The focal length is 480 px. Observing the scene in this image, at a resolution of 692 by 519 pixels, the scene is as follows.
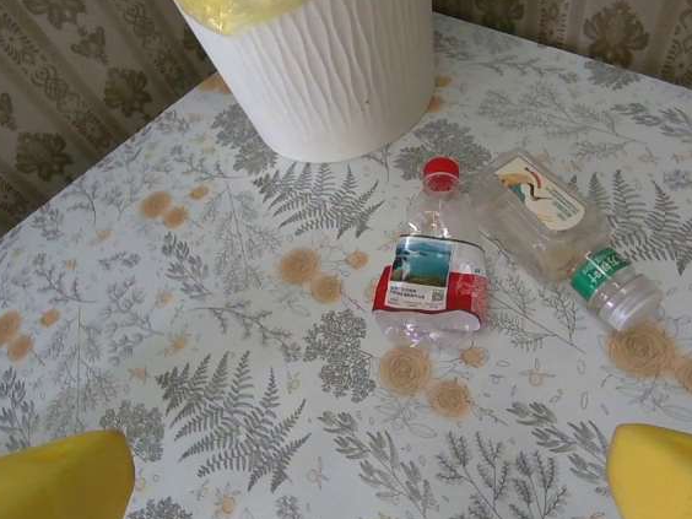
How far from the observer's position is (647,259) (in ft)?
1.218

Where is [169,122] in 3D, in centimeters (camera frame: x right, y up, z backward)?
(-23.4, 18.2, -64.6)

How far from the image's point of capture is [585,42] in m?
0.517

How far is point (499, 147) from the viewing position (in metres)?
0.474

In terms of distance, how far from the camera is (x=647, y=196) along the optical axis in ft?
1.318

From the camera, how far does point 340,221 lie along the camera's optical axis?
47.5cm

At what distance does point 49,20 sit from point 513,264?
0.604m

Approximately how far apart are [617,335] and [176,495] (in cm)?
35.6

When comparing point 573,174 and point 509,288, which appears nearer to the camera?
point 509,288

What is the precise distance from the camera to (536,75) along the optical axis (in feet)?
1.697

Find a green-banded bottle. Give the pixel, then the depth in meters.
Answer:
(557, 227), 0.343 meters

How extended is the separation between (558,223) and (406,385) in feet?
0.545

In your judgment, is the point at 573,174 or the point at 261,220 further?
the point at 261,220

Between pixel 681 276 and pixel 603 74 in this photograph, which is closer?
pixel 681 276

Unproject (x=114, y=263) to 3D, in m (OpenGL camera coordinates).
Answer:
(-0.251, -0.004, -0.526)

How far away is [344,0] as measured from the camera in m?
0.370

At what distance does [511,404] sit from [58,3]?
0.664m

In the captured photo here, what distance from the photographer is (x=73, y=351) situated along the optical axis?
1.555 ft

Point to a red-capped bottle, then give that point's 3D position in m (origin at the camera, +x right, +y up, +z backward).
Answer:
(432,276), at (0.068, -0.014, -0.374)
